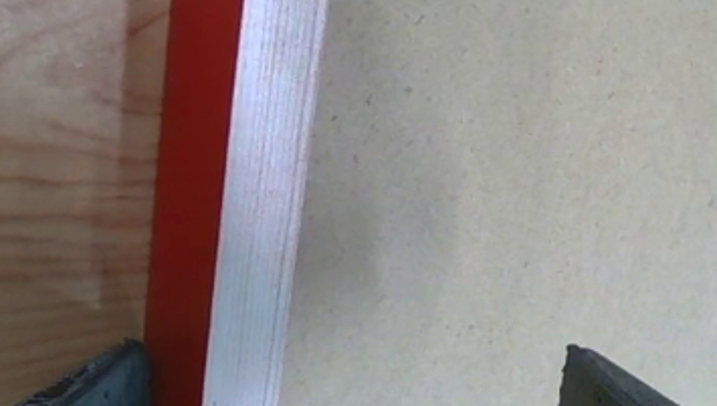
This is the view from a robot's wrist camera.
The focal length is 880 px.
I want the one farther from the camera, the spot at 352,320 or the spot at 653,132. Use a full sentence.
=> Looking at the spot at 352,320 and the spot at 653,132, the one further back is the spot at 653,132.
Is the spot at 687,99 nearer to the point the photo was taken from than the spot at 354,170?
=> no
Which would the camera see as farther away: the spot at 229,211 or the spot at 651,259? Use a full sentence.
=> Given the spot at 229,211 and the spot at 651,259, the farther one from the lens is the spot at 651,259.
